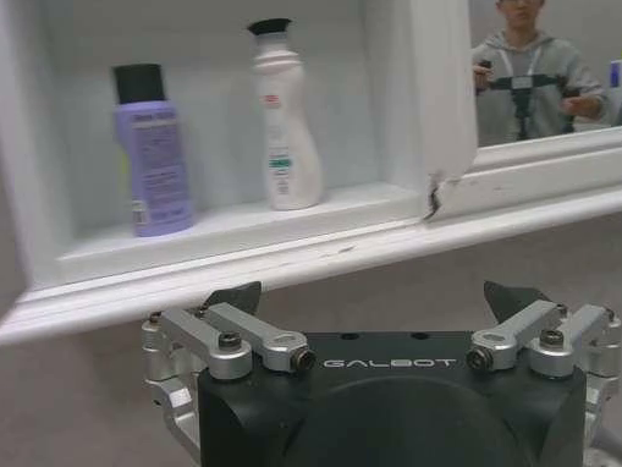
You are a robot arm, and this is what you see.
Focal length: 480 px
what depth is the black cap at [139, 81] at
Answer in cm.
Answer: Roughly 33.6 cm from the viewpoint.
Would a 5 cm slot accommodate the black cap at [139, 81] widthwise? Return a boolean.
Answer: true
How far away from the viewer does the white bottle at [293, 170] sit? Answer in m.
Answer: It's 0.378 m away.
